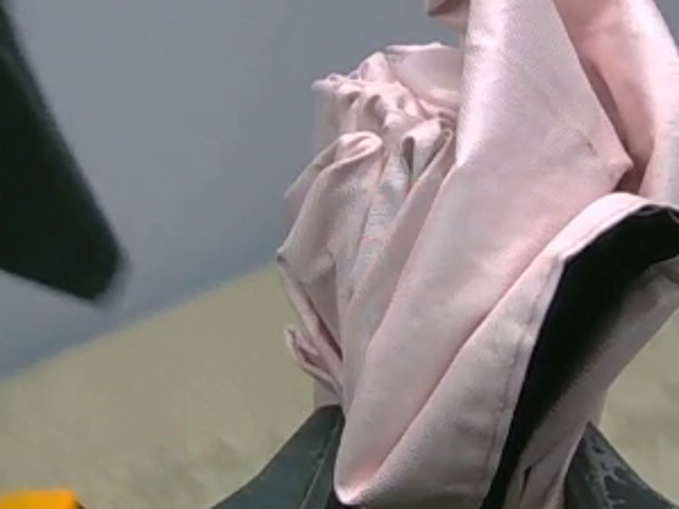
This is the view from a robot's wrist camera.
Which one is more in the foreground, pixel [350, 228] or pixel [157, 57]? Answer: pixel [350, 228]
How far does pixel [489, 1] lie from the point of view of this shot (centimetres)? Leave out the unit. Answer: 10.1
What depth does the camera see pixel [407, 253] at (centimetres)? Leave out the unit. Answer: 10.7
